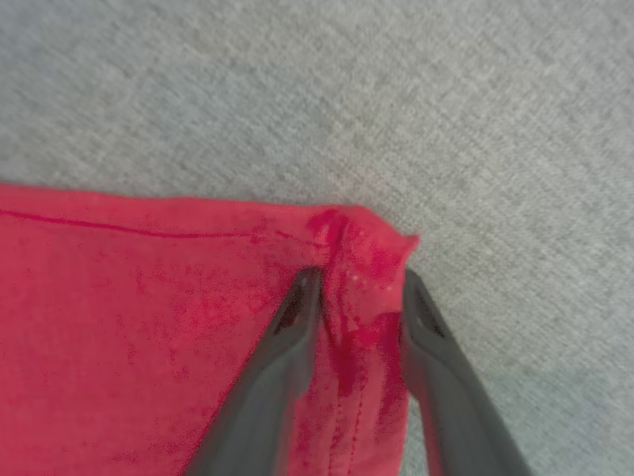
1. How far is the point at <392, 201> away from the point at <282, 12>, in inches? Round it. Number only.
2
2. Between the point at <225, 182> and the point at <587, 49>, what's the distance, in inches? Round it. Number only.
4
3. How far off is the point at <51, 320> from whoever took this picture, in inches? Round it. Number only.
4
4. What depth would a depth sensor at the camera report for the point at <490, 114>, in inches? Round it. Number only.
3
